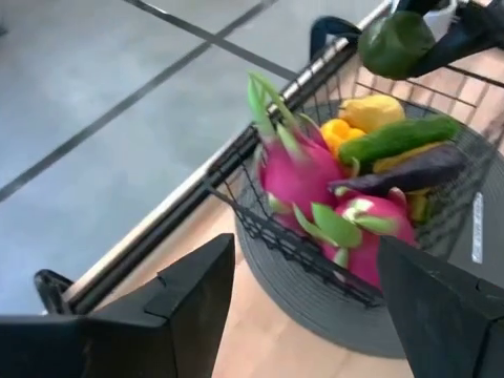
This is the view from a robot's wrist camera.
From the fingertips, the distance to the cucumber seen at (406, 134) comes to 12.2in.
